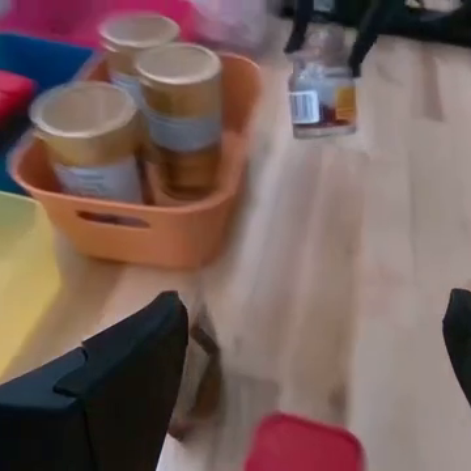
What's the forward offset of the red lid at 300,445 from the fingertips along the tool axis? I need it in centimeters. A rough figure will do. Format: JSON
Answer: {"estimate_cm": 4}
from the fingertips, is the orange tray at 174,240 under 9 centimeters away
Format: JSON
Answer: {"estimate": false}
